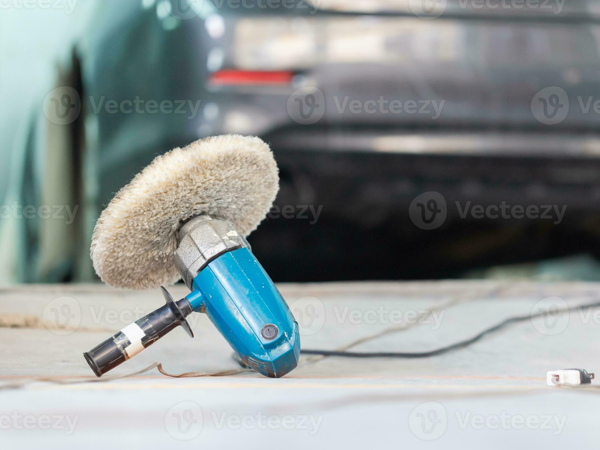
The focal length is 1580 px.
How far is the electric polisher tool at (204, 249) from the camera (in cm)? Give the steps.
Edges: (253, 136), (253, 369)
Physical span across the line of sight ≈ 22.8 cm
Apparent span = 369 − 136 = 233 px
Distance = focal length × physical span ÷ apparent span = 1580 × 22.8 ÷ 233 = 154.6 cm
